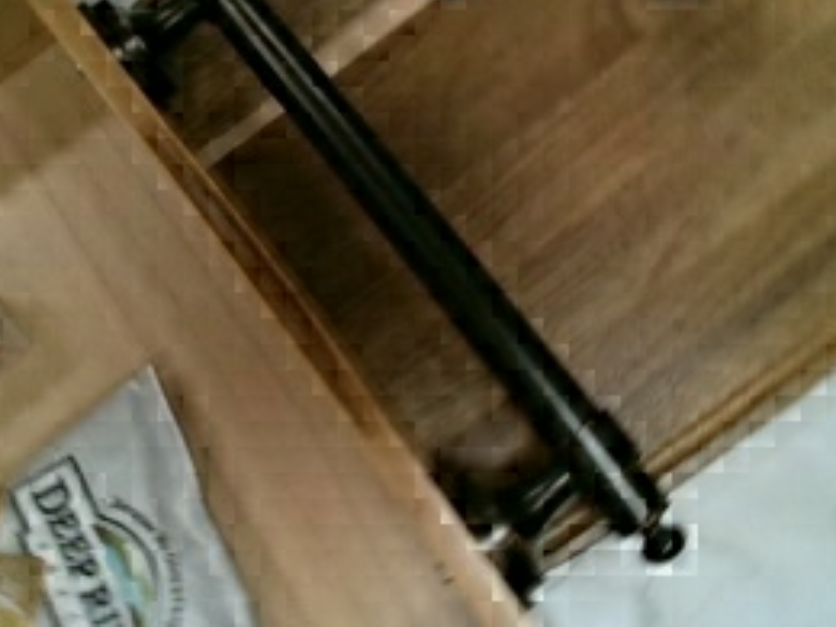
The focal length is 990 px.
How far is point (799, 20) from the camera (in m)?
0.422
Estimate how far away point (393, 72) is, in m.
0.441
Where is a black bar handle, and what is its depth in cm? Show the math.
Location: (590, 442)
Edge pixels: (395, 247), (438, 213)
Size in pixels = sqrt((438 - 395)^2 + (247 - 213)^2) = 55 px
Real size ≈ 2.0 cm
Depth = focal length * real size / size in pixels = 990 * 2.0 / 55 = 36.0 cm
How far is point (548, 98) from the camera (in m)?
0.430
